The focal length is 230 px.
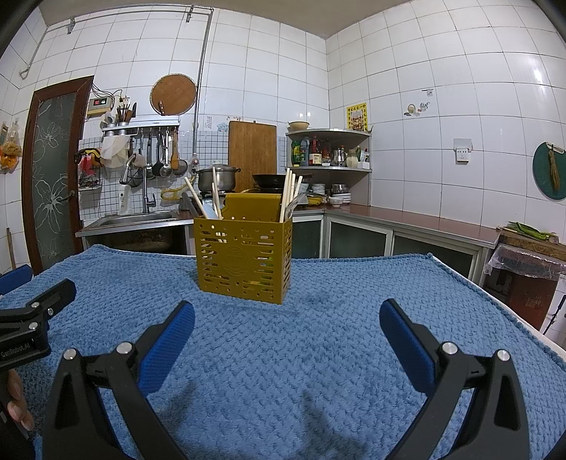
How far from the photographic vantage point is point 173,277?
410mm

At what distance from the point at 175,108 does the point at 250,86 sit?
2.232 ft

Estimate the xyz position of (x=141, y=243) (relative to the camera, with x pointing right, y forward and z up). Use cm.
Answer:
(-74.7, 102.5, -6.7)

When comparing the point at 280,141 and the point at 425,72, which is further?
the point at 280,141

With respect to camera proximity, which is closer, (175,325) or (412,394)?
(175,325)

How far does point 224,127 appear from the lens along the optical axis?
161.8cm

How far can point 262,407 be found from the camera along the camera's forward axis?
15.4 cm

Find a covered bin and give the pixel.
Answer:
(527, 276)

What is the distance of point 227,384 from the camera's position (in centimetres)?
17.8

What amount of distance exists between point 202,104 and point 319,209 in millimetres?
1214

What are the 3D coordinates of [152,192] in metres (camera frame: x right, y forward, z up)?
(-0.924, 1.387, 0.271)

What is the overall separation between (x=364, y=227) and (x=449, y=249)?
20.35 inches

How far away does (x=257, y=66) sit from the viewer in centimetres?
163.5

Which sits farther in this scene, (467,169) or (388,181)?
(388,181)

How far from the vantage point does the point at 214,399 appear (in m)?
0.156

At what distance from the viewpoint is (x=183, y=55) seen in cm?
128.5

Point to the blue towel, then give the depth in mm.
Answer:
(321, 324), 286 mm

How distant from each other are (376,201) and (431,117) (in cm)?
85.9

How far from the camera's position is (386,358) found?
20.9 centimetres

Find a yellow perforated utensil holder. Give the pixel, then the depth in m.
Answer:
(244, 260), 0.341 m
